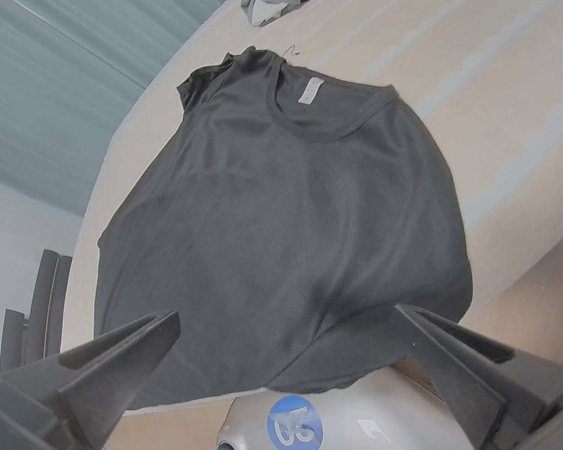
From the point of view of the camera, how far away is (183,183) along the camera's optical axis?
31.4 centimetres

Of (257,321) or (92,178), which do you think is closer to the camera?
(257,321)

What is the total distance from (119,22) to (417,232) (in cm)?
187.2

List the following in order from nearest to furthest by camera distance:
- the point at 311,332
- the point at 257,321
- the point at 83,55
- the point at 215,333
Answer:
the point at 311,332
the point at 257,321
the point at 215,333
the point at 83,55

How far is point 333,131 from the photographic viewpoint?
18.4 centimetres

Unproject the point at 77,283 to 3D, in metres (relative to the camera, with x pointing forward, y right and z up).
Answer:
(0.640, -0.693, -0.220)

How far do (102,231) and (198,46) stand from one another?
0.726 meters

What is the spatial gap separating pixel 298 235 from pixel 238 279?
0.068m

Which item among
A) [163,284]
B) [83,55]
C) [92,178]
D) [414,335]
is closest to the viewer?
[414,335]

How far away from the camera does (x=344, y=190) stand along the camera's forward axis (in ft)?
0.538

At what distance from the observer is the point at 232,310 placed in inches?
7.70

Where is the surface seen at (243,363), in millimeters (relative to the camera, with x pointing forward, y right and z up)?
(180, -31, -114)

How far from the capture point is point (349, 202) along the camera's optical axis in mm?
159

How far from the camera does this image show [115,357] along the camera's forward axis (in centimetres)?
5.5

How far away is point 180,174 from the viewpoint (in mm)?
331

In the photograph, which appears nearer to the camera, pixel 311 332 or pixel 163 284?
pixel 311 332

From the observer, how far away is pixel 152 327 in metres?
0.075

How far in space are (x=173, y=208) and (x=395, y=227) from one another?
0.280m

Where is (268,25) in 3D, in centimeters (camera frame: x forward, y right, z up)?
(35.8, -2.5, 38.5)

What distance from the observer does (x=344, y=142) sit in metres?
0.176

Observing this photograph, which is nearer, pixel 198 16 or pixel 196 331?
pixel 196 331

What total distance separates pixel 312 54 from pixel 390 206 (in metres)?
0.228

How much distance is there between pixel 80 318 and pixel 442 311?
79.7cm
